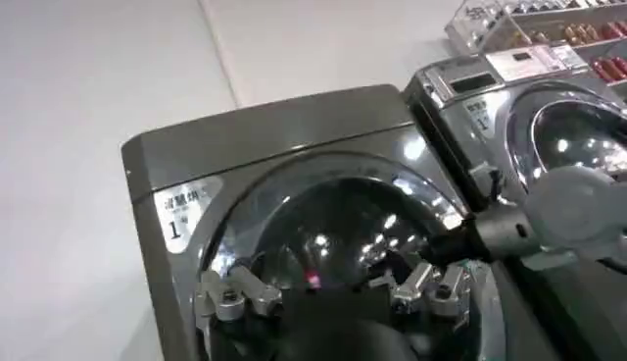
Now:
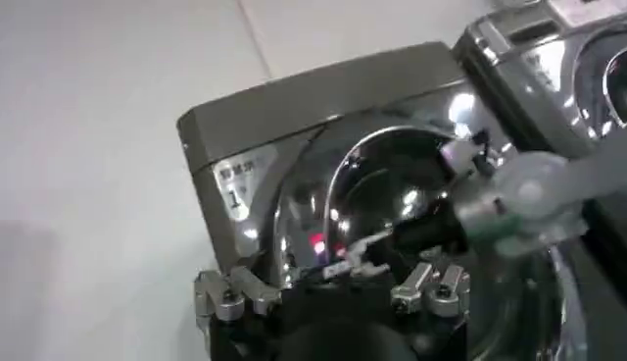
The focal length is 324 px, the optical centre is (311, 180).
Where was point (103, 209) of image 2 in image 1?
[42, 231]
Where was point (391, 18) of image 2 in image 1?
[356, 55]
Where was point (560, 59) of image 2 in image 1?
[496, 108]
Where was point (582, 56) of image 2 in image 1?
[514, 107]
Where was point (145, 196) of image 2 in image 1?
[92, 219]
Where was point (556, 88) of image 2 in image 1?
[492, 135]
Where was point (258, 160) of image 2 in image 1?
[202, 191]
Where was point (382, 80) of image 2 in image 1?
[333, 118]
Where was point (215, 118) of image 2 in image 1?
[161, 146]
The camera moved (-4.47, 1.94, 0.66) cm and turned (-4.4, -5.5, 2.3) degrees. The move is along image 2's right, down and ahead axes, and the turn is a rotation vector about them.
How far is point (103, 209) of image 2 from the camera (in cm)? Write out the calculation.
In image 1: (42, 231)
Lens distortion: small
Corrected for the turn = (42, 231) rotated by (4.4, 5.5, -2.3) degrees = (95, 212)
Shift in x = 95 − 103 = -8 px, too small to triangulate
Depth ≈ 146.1 cm
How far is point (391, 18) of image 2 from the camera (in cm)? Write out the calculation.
In image 1: (356, 55)
Lens distortion: small
Corrected for the turn = (356, 55) rotated by (4.4, 5.5, -2.3) degrees = (384, 20)
Shift in x = 384 − 391 = -7 px, too small to triangulate
Depth ≈ 212.3 cm
